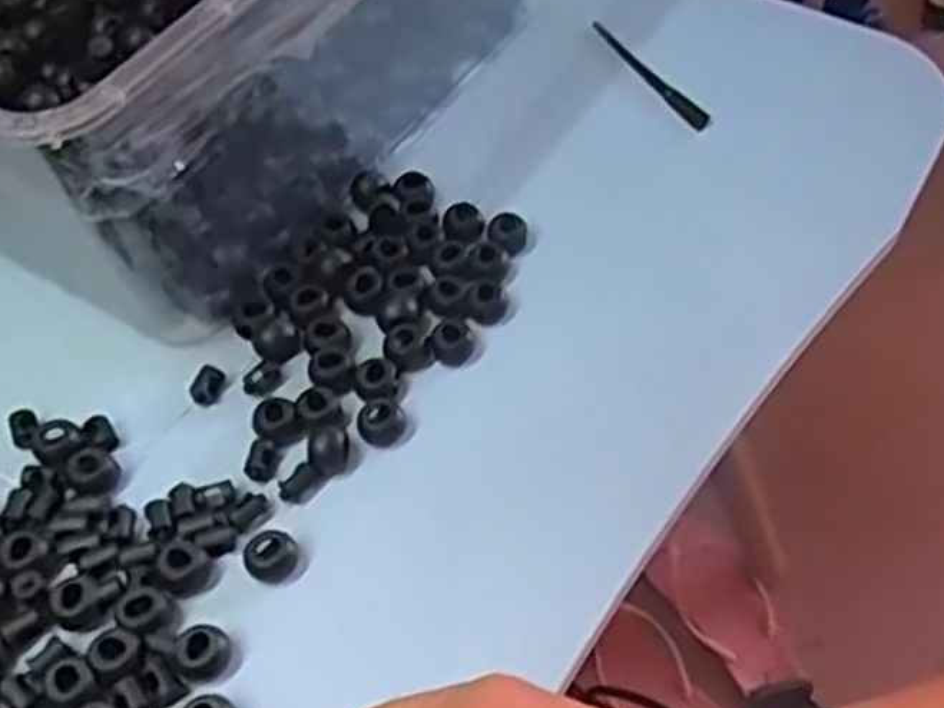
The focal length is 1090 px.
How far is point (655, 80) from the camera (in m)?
0.522
